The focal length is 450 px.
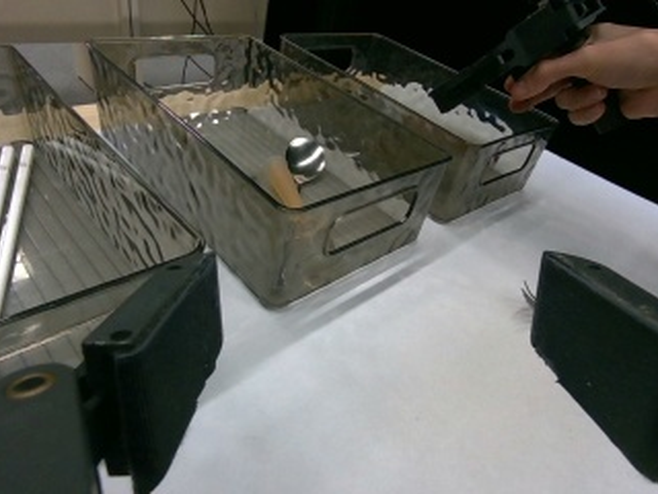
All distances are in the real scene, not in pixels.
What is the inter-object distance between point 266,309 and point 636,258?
350 millimetres

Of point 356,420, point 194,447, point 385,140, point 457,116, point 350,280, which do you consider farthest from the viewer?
point 457,116

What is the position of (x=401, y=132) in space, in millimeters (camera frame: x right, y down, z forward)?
(56, -87, 338)

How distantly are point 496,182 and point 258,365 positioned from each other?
280mm

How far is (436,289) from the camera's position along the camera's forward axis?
1.043 feet

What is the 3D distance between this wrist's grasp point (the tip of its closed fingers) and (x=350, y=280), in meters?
0.194

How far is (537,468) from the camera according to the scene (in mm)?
223

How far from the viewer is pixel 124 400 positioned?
0.224 ft

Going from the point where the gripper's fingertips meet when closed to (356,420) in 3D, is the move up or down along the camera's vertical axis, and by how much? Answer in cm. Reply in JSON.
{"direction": "down", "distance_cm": 8.1}

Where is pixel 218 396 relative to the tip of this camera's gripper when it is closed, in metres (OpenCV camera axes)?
(-0.068, 0.067, 0.110)

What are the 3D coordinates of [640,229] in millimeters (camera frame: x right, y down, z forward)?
(323, -18, 448)

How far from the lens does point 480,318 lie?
0.990 ft

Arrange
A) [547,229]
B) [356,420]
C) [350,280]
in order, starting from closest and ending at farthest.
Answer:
1. [356,420]
2. [350,280]
3. [547,229]

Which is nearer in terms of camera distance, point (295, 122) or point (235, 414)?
point (235, 414)

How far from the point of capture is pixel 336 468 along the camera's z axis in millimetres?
206

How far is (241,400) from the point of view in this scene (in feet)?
0.736

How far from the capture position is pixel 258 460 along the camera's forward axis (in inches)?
7.96

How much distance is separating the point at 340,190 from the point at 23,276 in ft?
0.775

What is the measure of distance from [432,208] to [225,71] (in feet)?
0.812

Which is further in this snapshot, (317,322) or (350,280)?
(350,280)

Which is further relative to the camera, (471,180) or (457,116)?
(457,116)

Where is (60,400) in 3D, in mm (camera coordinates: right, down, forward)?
(-37, 21, 62)

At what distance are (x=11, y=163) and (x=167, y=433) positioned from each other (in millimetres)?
332

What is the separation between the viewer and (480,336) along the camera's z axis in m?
0.289

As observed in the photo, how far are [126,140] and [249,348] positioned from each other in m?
0.211

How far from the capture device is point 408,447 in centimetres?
22.0

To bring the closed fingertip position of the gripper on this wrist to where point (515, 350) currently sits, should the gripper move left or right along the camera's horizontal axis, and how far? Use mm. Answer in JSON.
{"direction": "right", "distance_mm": 107}
